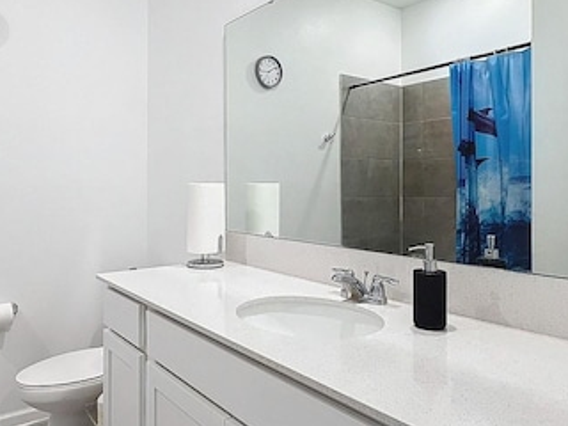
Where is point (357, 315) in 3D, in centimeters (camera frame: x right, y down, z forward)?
(20, 28, 133)

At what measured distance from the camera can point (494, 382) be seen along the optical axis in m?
0.82

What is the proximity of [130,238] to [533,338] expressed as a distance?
83.4 inches

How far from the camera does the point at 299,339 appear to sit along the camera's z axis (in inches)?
41.0

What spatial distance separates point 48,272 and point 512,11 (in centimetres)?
229

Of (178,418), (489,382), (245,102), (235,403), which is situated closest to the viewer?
(489,382)

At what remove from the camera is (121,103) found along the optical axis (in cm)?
256

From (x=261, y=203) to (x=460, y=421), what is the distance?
1296mm

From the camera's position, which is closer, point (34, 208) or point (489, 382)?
point (489, 382)

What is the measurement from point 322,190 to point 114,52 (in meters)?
1.61

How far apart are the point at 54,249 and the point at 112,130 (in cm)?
70

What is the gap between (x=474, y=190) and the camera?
1201mm

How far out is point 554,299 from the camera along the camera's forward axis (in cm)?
106

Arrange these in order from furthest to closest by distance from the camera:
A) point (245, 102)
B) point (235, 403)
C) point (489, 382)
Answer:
point (245, 102), point (235, 403), point (489, 382)

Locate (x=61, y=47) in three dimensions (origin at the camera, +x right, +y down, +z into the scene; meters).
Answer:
(-1.16, -0.86, 2.33)

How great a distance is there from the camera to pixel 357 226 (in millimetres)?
1513

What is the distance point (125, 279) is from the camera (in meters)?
1.68

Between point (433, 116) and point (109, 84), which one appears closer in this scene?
point (433, 116)

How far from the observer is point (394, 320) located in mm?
1198

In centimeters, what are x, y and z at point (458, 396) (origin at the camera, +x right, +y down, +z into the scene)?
(27, 29, 76)

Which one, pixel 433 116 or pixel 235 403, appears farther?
pixel 433 116

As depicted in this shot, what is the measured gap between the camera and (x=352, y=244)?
1.53 metres

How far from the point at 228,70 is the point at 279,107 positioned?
39 cm
